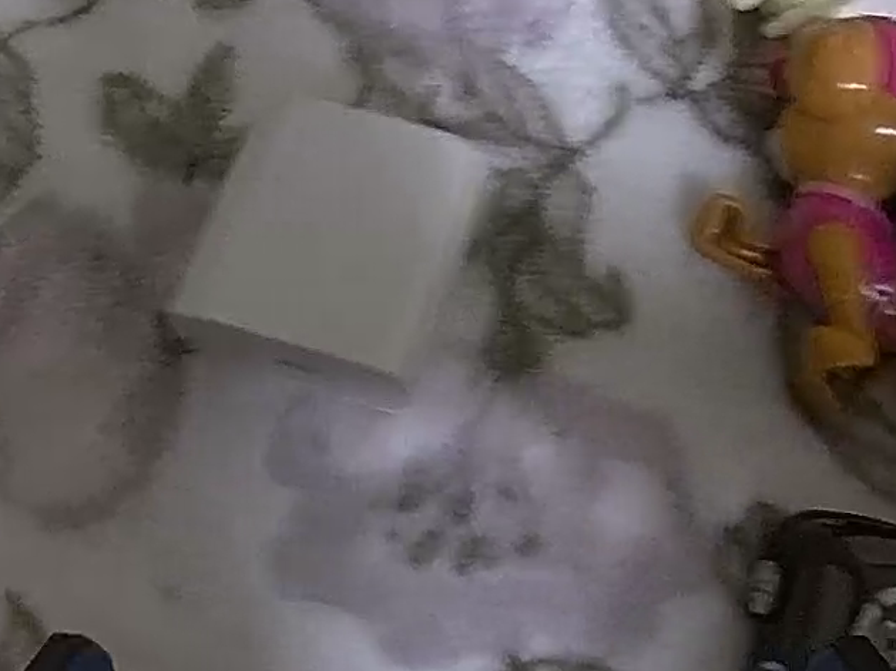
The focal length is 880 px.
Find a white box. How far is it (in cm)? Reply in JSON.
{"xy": [331, 232], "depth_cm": 13.3}
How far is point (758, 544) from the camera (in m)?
0.151
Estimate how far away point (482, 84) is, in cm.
16.8
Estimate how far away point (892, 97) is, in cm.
13.6
